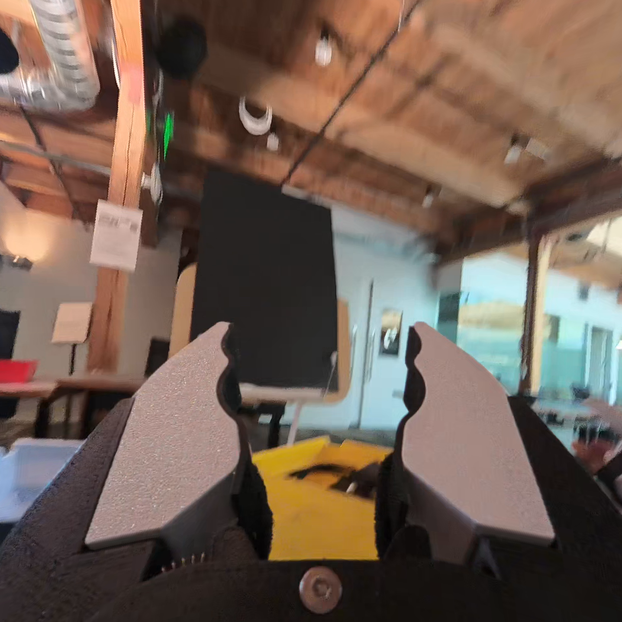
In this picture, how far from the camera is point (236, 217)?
About 71.8 cm.

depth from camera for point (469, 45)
It's about 259.1 cm away.

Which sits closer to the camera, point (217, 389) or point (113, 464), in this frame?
Point (113, 464) is nearer the lens.

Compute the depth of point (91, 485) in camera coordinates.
6.6 cm.

